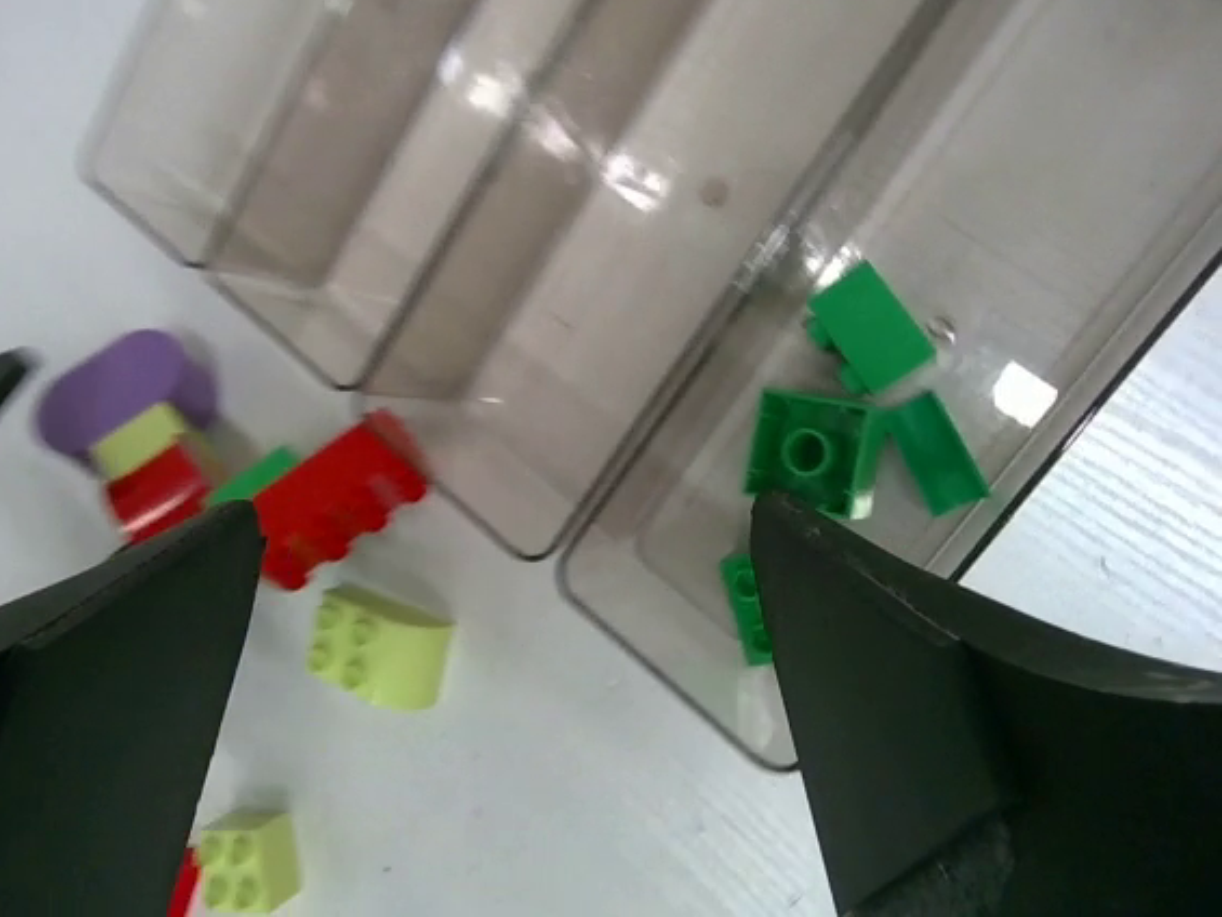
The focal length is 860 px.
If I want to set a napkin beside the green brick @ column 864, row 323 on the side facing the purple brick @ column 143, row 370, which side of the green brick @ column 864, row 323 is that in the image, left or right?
left

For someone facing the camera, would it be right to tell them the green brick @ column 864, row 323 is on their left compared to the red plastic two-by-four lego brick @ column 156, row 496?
yes

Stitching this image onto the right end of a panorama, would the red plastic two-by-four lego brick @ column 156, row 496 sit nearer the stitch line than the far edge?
yes

